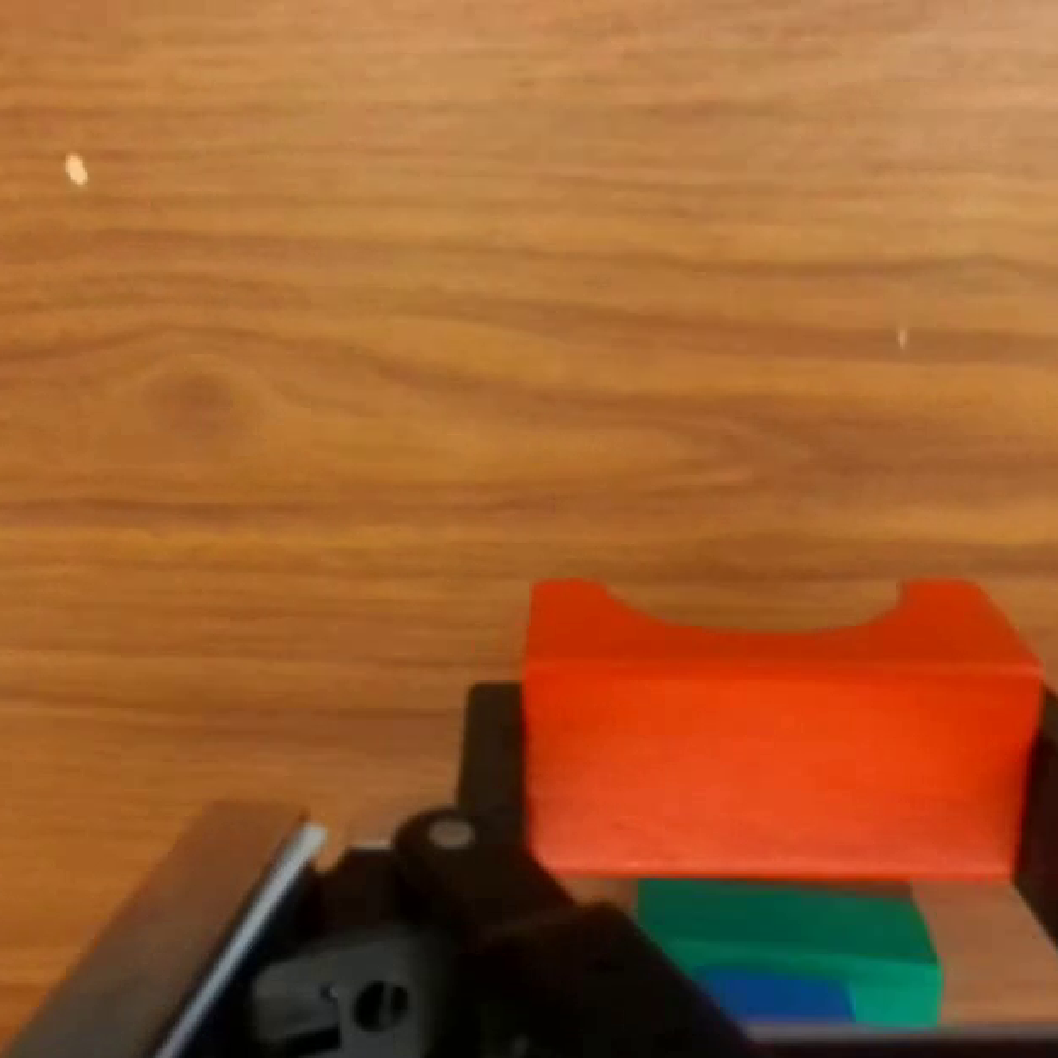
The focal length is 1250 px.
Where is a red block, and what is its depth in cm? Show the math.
Pixel: (740, 754)
Edge pixels: (526, 730), (1035, 730)
Span in pixels = 1035 - 526 = 509 px
True span ≈ 6.1 cm
Depth = focal length · true span / span in pixels = 1250 · 6.1 / 509 = 15.0 cm
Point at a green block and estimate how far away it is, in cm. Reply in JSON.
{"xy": [727, 924], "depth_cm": 25.1}
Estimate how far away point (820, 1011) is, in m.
0.23
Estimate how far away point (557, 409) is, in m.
0.26
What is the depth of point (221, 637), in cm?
27.3
